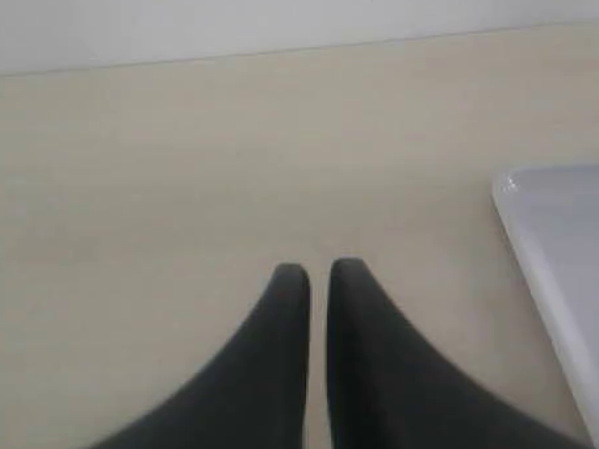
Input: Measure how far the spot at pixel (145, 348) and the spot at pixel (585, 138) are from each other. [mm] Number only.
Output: 338
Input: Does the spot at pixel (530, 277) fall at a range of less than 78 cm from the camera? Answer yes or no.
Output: Yes
